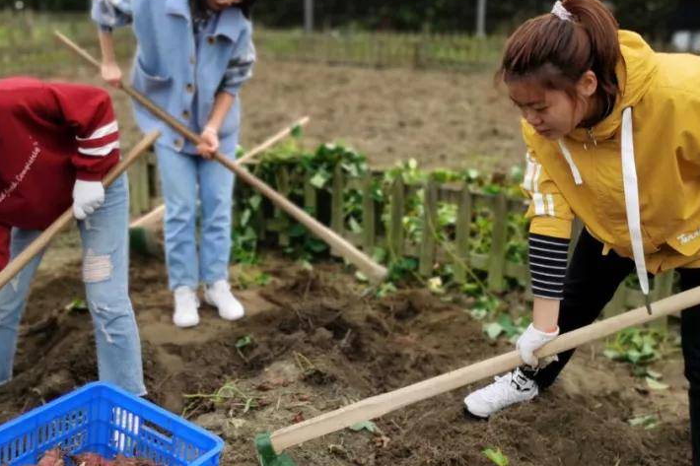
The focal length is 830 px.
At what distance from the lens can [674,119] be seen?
2173 millimetres

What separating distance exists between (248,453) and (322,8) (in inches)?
679

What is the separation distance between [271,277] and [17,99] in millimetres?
2272

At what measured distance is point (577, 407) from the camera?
126 inches

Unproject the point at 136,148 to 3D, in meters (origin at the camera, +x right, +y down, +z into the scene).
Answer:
(-0.78, -0.31, 2.95)

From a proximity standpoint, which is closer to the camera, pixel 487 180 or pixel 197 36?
pixel 197 36

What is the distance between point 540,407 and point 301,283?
1.64 metres

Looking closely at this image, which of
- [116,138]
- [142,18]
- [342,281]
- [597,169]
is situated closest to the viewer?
[597,169]

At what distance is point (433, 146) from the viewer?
7716mm

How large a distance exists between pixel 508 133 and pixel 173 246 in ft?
16.6

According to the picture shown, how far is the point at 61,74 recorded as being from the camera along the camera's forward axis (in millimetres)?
11820

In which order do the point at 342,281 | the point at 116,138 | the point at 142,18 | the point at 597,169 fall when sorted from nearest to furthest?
the point at 597,169 < the point at 116,138 < the point at 142,18 < the point at 342,281

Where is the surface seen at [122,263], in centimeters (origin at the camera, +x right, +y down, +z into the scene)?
(-83, 11, 299)

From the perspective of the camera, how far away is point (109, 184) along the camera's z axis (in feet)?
9.55

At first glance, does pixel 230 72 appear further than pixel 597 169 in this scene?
Yes

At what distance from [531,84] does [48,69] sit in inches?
443

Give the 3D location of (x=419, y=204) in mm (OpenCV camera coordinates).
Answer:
(377, -158, 4595)

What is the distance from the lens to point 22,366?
3.58m

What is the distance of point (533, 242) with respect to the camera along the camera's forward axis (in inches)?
102

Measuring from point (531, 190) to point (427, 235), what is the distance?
1939 mm

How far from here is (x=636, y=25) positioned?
15.1m

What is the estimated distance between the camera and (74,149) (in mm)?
2800

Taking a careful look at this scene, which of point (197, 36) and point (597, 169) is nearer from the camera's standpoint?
point (597, 169)
